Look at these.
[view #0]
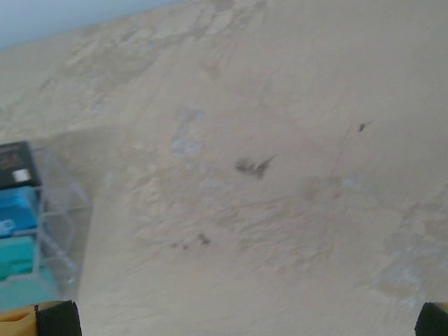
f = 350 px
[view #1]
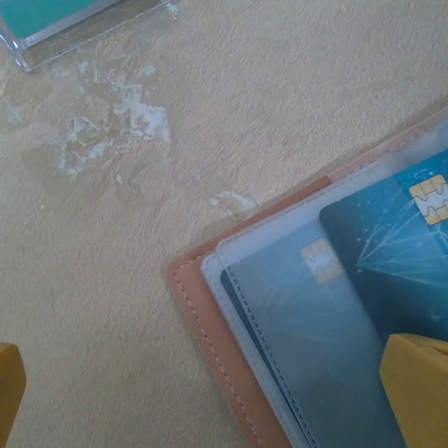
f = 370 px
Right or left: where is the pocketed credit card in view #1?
right
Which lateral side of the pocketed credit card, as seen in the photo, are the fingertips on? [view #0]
right
